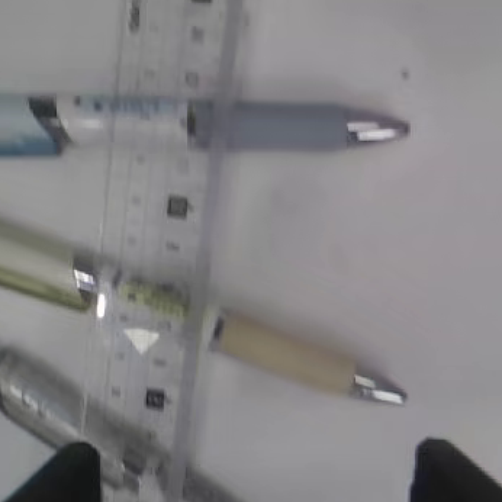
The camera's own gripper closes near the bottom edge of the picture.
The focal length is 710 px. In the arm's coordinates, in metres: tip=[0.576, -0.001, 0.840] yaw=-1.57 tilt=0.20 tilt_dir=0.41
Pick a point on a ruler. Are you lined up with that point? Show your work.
Ruler: pixel (182, 23)
Spot straight below the gripper: (275, 369)
Error right in the picture ≈ -0.026 m
Error up in the picture ≈ 0.090 m
Picture right, in the arm's axes = (cos(yaw), sin(yaw)) = (cos(-1.57), sin(-1.57)) = (0.001, -1.000)
Picture up, in the arm's axes = (-sin(yaw), cos(yaw)) = (1.000, 0.001)
Move = error right × picture right + error up × picture up = -0.026 × (0.001, -1.000) + 0.090 × (1.000, 0.001) = (0.090, 0.026) m
Goal = tip + move = (0.576, -0.001) + (0.090, 0.026) = (0.666, 0.025) m
Length of the move = √(0.090² + 0.026²) = 0.094 m
Lined up (within 0.02 m)? 0.094 ≥ 0.02, so no
